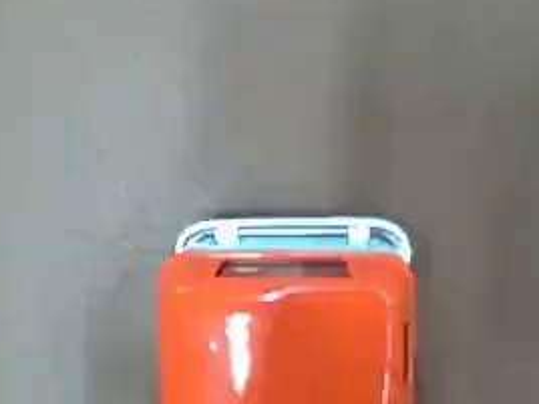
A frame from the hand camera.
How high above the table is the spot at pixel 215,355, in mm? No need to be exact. About 44 mm.
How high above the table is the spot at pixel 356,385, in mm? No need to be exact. About 43 mm.
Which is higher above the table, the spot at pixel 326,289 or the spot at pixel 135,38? The spot at pixel 326,289.
